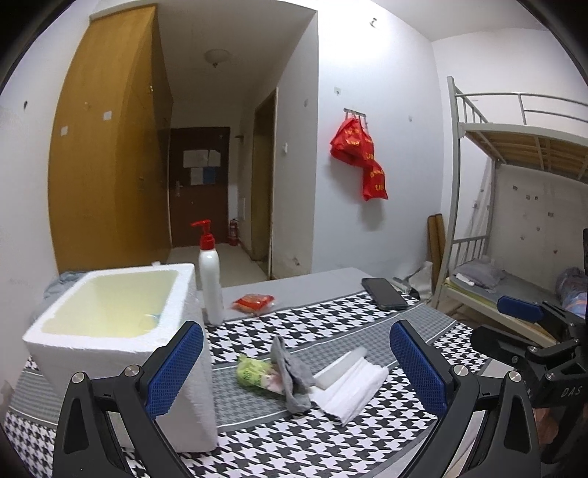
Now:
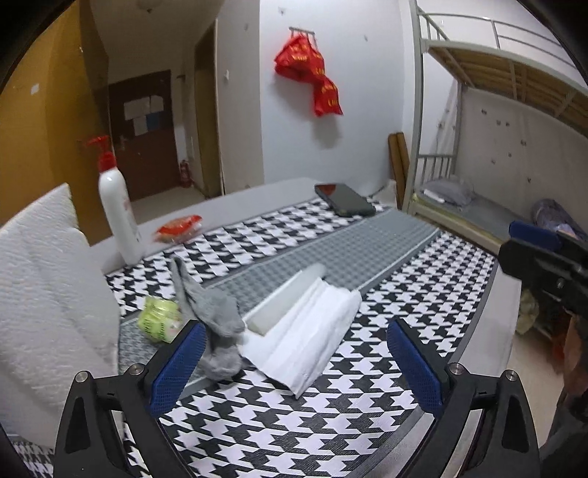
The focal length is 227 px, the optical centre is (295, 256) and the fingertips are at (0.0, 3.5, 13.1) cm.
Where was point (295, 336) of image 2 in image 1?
[345, 391]
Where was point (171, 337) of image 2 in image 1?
[265, 384]
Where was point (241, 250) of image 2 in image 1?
[306, 330]
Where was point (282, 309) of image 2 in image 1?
[337, 375]
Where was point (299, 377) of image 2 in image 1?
[345, 414]
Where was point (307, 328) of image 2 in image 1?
[352, 387]
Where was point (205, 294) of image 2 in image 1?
[295, 361]
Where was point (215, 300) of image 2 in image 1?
[300, 365]
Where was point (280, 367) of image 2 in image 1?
[335, 408]
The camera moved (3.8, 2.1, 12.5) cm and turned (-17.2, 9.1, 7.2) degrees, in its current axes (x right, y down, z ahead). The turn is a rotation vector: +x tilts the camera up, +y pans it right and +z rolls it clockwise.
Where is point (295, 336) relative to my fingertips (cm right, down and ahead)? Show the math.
Match in image 1: (345, 391)
Lens distortion: too large to triangulate
Estimated depth ≈ 18.4 cm
Right of the camera ≈ 0.0 cm
Down from the camera ≈ 6.8 cm
From the fingertips = (right, down, depth) − fingertips = (0.0, 6.8, 18.4) − (0.0, 3.5, 13.1) = (0.0, 3.3, 5.3) cm
Between the fingers? no
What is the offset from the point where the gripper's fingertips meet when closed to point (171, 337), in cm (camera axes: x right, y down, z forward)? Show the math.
Match in image 1: (265, 384)
Lens distortion: too large to triangulate
Estimated depth ≈ 16.0 cm
Right of the camera ≈ -10.4 cm
Down from the camera ≈ 6.8 cm
From the fingertips = (right, down, depth) − fingertips = (-10.4, 6.8, 16.0) − (0.0, 3.5, 13.1) = (-10.4, 3.3, 2.9) cm
Between the fingers? no
